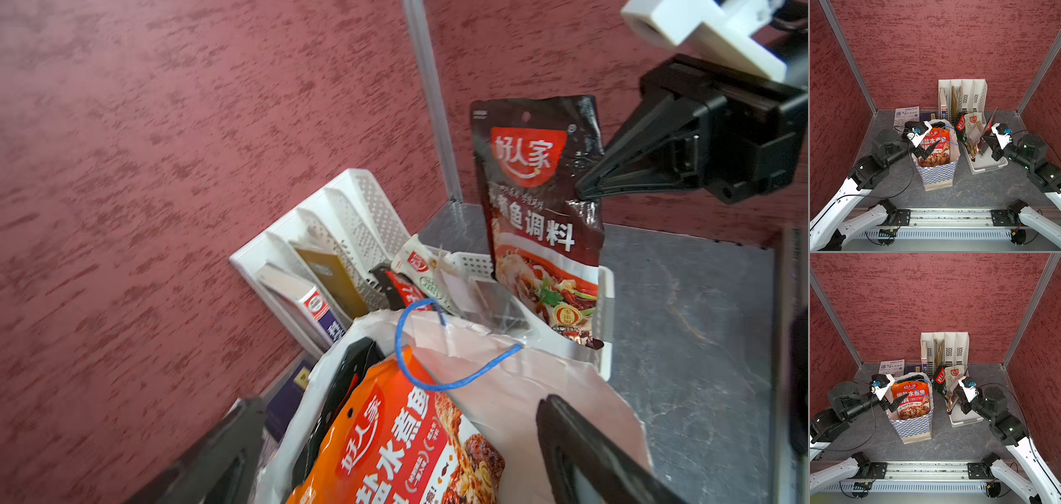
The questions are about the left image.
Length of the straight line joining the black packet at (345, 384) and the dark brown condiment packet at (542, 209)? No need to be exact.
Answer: About 25 cm.
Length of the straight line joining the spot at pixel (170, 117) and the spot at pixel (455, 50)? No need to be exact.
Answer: About 64 cm.
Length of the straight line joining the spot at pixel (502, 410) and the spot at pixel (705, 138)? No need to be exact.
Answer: About 29 cm.
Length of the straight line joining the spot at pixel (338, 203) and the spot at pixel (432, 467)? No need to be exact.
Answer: About 51 cm.
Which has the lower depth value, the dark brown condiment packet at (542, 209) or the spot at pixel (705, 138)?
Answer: The spot at pixel (705, 138).
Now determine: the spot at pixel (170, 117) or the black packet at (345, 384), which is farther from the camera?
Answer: The spot at pixel (170, 117).
